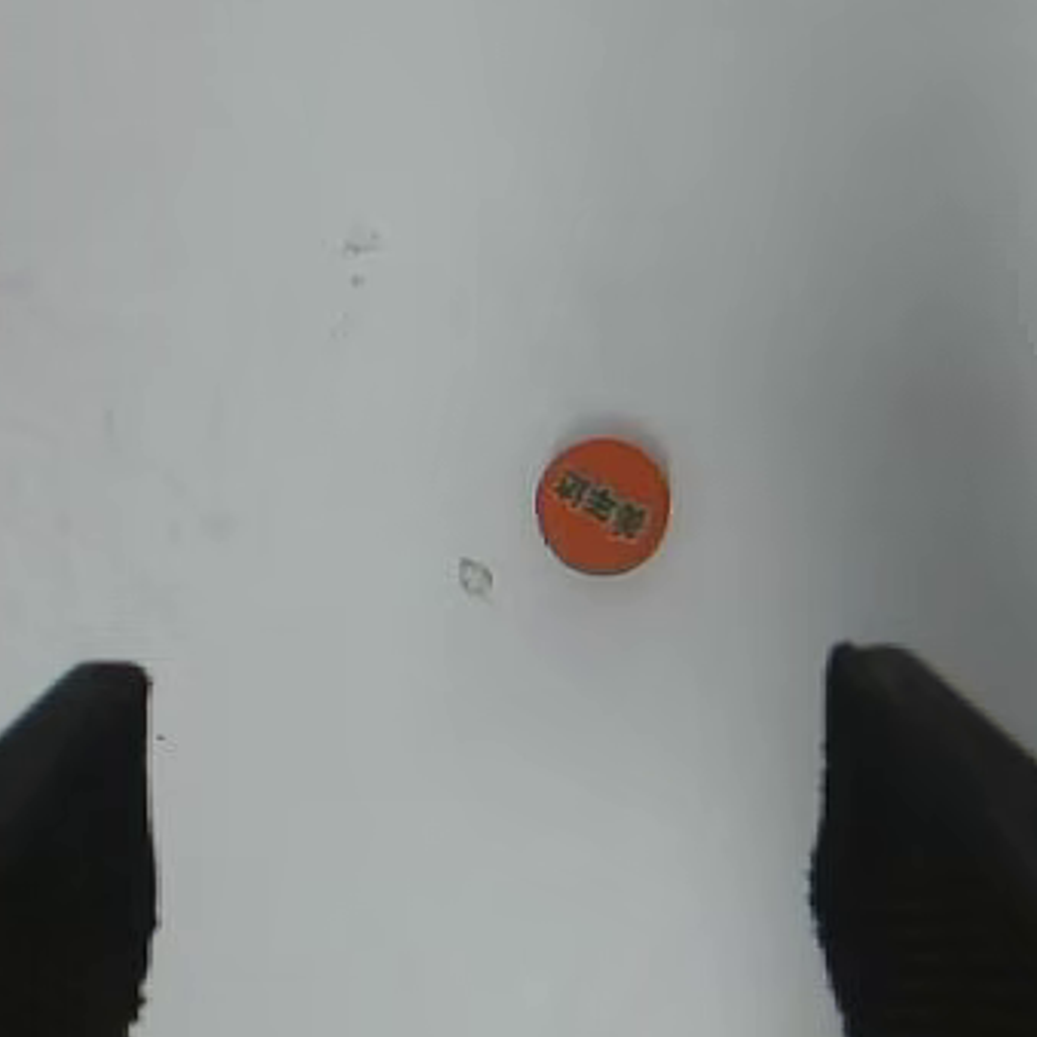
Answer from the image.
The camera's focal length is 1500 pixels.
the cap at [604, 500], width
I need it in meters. About 0.028 meters, judging by the image.
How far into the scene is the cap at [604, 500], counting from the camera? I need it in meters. Maybe 0.315 meters.
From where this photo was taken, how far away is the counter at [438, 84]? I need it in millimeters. 347 millimeters, roughly.
